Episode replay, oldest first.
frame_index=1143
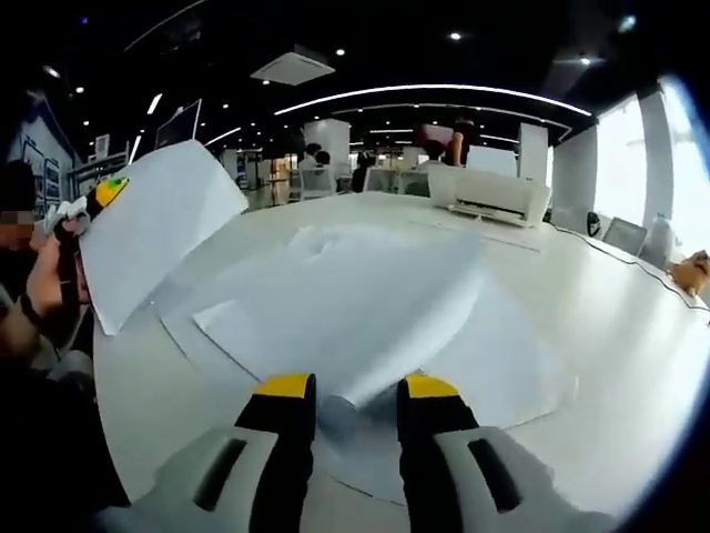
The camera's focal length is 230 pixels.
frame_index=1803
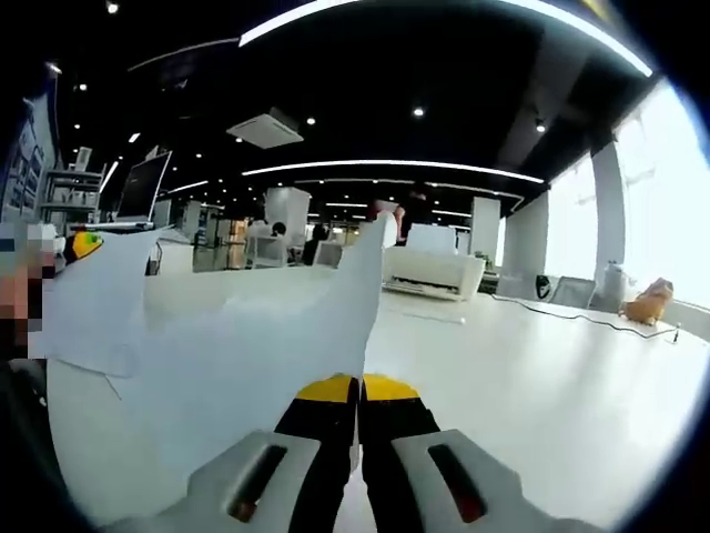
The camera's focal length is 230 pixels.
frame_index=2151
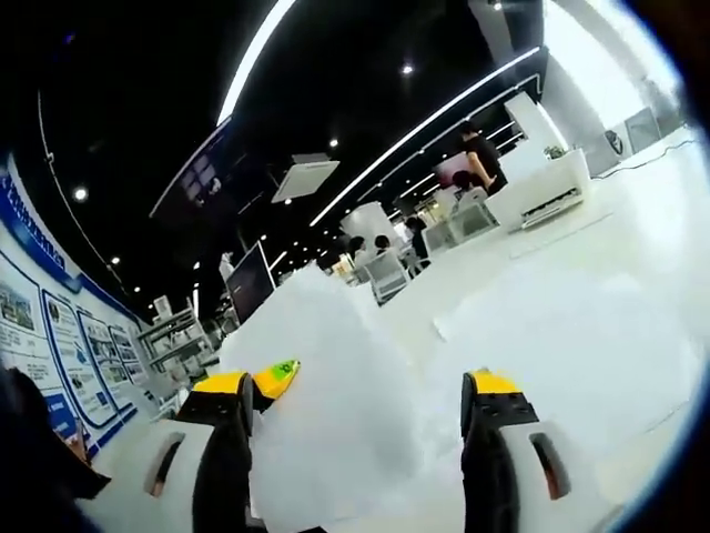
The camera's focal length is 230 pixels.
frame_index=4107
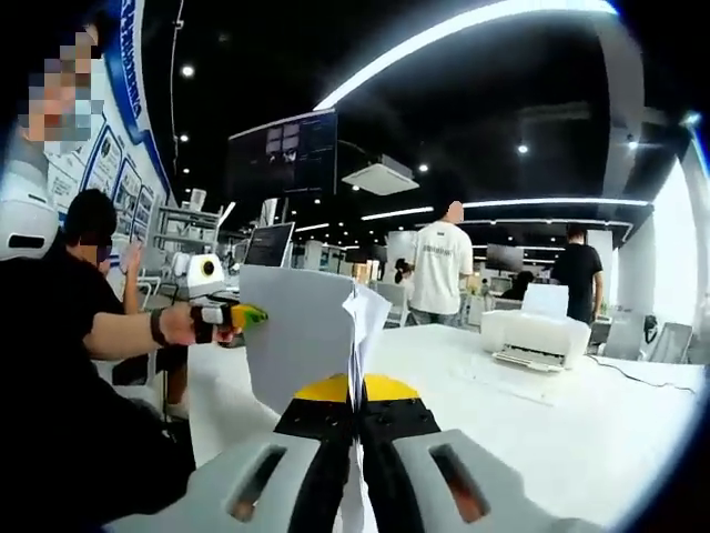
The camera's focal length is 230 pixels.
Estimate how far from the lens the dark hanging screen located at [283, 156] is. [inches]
32.7 inches

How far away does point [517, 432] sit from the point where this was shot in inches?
9.5 inches

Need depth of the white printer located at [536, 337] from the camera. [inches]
23.2 inches

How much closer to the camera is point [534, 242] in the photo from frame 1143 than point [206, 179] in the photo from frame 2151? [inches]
10.3 inches

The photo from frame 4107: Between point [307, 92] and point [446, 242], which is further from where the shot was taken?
point [307, 92]

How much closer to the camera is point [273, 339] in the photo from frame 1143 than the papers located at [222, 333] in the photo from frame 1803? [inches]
4.3 inches

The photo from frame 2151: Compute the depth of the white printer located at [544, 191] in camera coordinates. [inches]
21.8 inches

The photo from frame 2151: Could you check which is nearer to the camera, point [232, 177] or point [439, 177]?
point [232, 177]

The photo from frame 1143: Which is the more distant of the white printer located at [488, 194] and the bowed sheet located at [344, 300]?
the white printer

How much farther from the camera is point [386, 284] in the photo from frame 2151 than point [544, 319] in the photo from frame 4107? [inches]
97.7 inches

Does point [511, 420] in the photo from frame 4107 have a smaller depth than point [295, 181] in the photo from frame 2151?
yes

